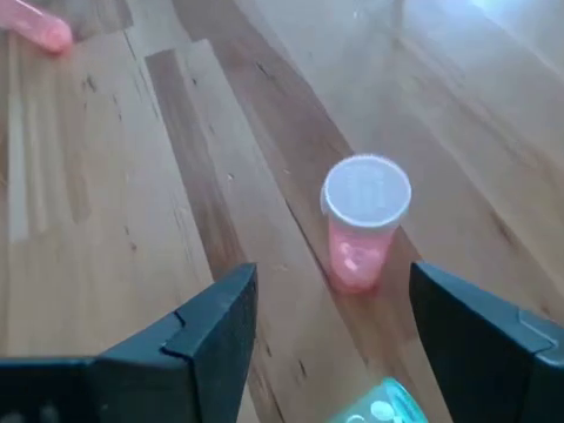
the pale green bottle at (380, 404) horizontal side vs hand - Right
